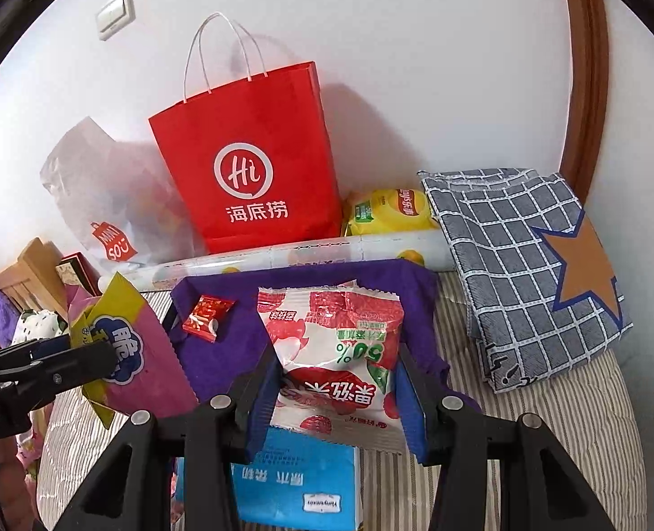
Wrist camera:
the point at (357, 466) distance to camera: 163 mm.
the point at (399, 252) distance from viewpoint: 343 mm.
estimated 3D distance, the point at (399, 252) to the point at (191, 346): 298 mm.
